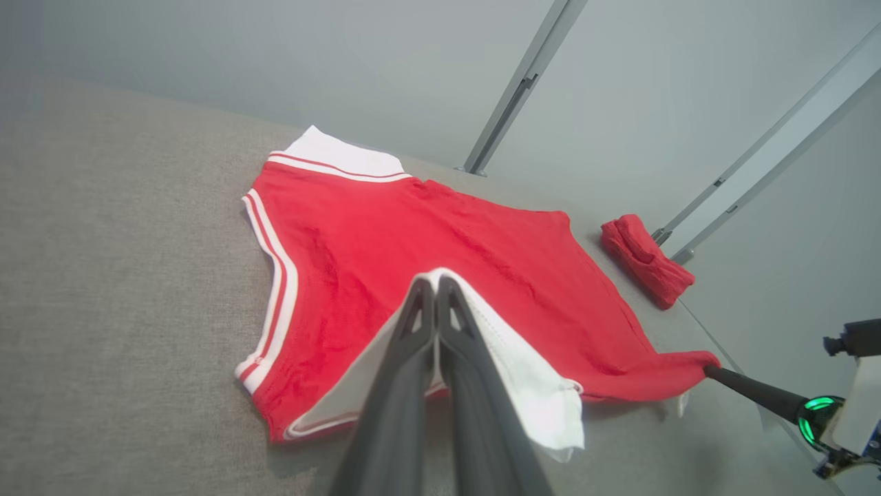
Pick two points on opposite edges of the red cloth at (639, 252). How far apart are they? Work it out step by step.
Actual size ≈ 14.0 cm
Endpoints: (610, 221), (680, 295)
Apparent size = √((680 − 610)² + (295 − 221)²) = 102 px
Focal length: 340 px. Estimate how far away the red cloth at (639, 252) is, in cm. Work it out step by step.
Distance = focal length × actual size / apparent size = 340 × 14.0 / 102 = 46.7 cm
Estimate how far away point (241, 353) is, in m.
0.19
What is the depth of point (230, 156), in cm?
31.4
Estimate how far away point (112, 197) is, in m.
0.23
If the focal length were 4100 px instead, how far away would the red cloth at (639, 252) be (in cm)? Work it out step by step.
Distance = focal length × actual size / apparent size = 4100 × 14.0 / 102 = 562.7 cm
